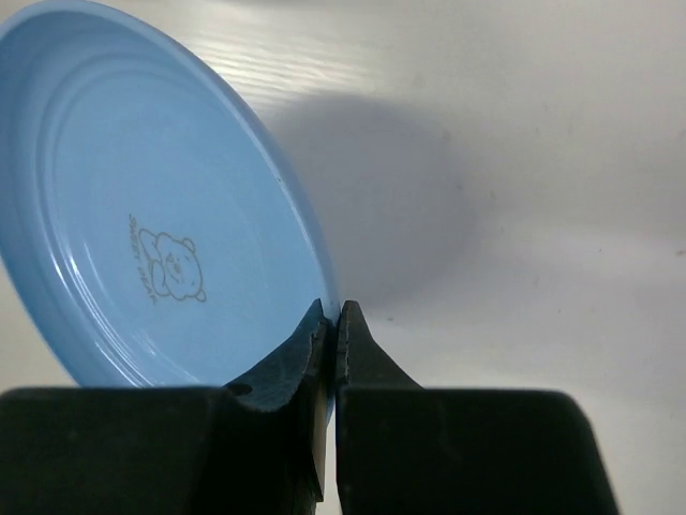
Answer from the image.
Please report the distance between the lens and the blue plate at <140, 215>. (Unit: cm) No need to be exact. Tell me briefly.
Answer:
Approximately 18cm.
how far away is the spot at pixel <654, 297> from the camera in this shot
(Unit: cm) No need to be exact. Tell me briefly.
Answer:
Depth: 24cm.
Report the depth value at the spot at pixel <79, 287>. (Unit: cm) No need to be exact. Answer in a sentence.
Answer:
The camera is 21cm from the spot at pixel <79, 287>.
